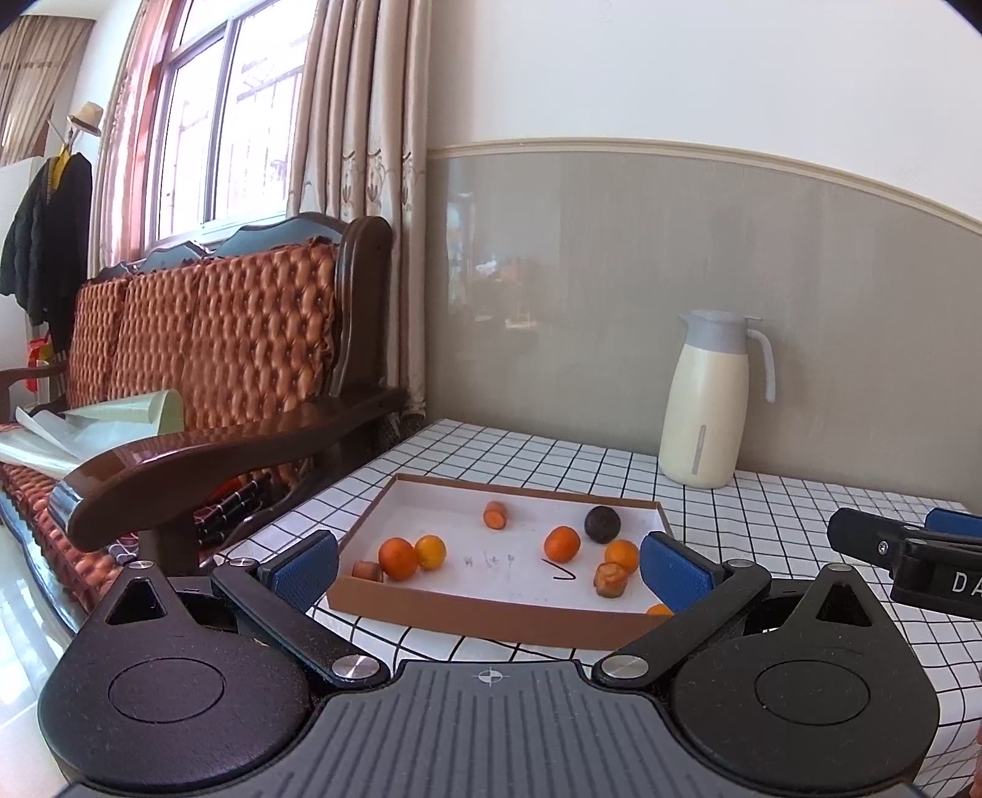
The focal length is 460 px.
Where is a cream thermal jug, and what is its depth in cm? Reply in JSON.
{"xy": [707, 397], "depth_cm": 63.0}
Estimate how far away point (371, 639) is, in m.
0.361
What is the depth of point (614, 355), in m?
0.803
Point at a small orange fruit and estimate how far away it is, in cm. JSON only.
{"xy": [560, 547], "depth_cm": 46.8}
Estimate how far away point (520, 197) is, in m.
0.789
